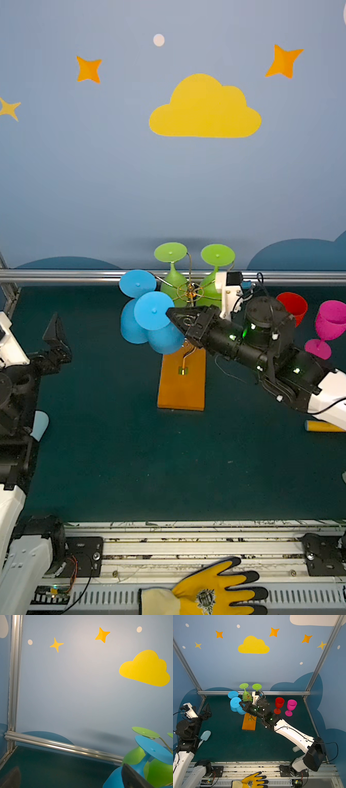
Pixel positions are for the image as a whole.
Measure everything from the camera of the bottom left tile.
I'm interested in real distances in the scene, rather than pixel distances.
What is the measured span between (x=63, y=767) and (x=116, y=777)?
0.35 meters

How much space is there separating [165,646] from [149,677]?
5.04 inches

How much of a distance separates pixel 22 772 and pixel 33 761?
0.07 m

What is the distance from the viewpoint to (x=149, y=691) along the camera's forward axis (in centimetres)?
57.8

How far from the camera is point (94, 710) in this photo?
22.03 inches

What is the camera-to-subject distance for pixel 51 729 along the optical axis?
55.0 centimetres

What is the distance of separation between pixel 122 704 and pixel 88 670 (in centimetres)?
24.5

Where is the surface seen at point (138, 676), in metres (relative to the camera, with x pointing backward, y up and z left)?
(-0.551, 0.109, -0.242)

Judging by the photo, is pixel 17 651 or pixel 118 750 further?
pixel 118 750

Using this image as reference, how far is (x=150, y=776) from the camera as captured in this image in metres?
0.35

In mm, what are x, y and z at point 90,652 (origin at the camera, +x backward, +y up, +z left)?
(-493, 204, -13)

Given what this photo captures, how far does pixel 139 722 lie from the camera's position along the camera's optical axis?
61.4 cm

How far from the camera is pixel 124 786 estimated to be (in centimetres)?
8.7

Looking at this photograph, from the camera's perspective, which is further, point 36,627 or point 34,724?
point 34,724

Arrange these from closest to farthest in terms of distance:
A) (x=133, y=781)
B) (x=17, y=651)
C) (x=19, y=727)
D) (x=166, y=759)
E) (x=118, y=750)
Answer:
(x=133, y=781) → (x=166, y=759) → (x=17, y=651) → (x=19, y=727) → (x=118, y=750)

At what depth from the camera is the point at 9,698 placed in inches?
17.81

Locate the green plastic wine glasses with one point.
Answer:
(162, 770)

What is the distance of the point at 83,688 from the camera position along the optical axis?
0.52m
